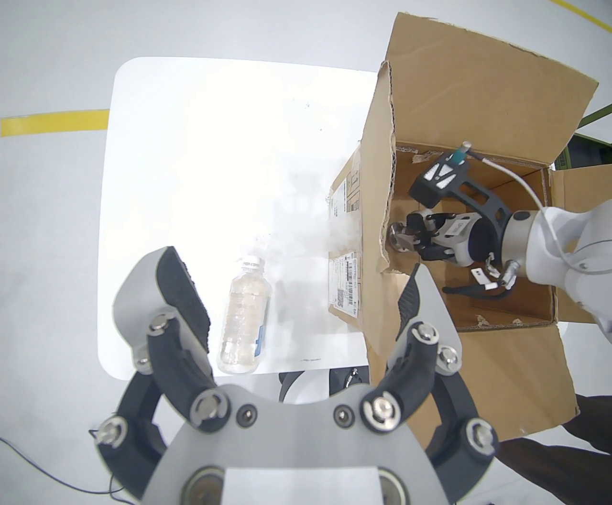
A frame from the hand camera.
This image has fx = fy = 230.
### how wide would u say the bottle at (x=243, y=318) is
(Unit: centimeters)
6.6 centimeters

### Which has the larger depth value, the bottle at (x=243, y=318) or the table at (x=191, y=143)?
The table

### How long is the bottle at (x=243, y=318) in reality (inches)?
7.3 inches

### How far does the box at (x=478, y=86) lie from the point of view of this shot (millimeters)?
243 millimeters

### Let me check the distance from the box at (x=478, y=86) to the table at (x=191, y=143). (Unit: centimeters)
43.7 centimeters

